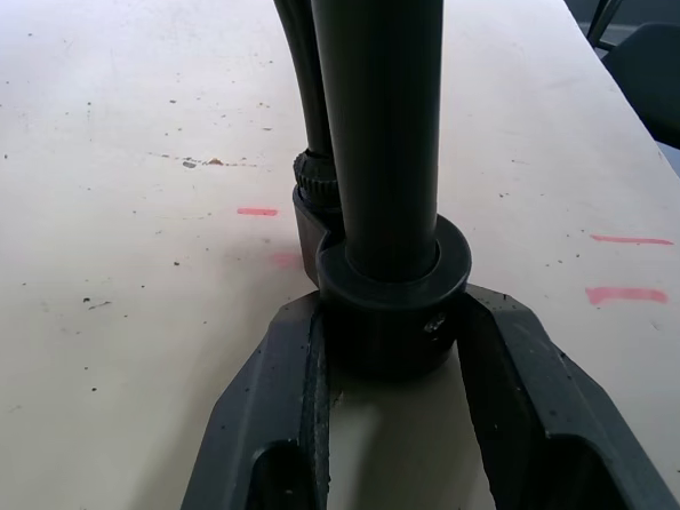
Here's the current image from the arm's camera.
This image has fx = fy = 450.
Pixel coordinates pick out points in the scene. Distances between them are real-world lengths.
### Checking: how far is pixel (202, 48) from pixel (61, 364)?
Approximately 154 mm.

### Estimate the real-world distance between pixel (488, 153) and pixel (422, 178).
Approximately 94 mm.

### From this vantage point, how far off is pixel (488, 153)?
Approximately 150 mm.

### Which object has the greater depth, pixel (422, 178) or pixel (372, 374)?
Pixel (372, 374).

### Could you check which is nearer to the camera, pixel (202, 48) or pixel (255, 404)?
Pixel (255, 404).

